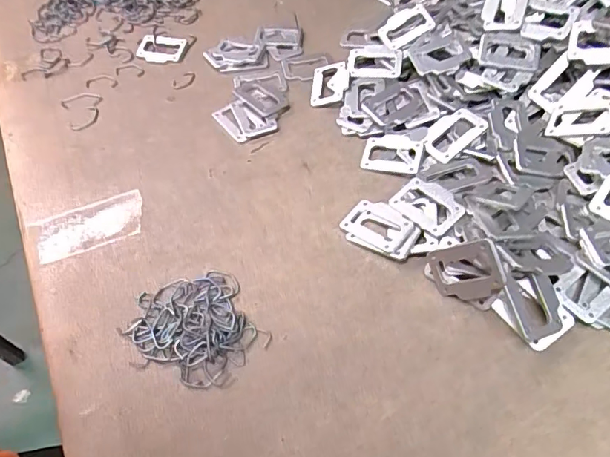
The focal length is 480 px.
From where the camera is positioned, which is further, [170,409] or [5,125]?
[5,125]

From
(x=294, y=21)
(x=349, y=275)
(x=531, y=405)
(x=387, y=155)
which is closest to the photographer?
(x=531, y=405)

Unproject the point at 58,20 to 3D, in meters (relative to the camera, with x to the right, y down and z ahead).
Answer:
(-0.285, -0.241, 0.551)

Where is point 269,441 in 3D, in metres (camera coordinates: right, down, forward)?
(-0.022, 0.130, 0.291)

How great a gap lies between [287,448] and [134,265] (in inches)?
6.95

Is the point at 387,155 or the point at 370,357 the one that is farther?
the point at 387,155

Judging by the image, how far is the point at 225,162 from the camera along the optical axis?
42.1 cm

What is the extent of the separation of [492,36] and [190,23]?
336 mm

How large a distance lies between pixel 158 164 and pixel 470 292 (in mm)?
285

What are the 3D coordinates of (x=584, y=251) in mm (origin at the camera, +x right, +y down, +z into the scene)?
(196, 16, 335)

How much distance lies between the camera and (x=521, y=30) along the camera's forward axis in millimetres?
430

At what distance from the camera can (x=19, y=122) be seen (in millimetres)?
473

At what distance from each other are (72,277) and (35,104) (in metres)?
0.227

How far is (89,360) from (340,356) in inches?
6.74

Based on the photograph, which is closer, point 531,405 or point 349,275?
point 531,405

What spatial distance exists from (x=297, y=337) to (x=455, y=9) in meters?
0.383

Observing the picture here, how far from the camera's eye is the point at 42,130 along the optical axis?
46.4 cm

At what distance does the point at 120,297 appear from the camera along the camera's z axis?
0.348 meters

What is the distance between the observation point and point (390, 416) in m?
0.295

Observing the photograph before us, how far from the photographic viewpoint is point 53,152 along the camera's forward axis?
0.446m

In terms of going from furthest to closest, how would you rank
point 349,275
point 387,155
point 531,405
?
1. point 387,155
2. point 349,275
3. point 531,405

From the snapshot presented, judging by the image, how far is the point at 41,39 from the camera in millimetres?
538

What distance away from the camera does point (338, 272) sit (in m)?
0.356
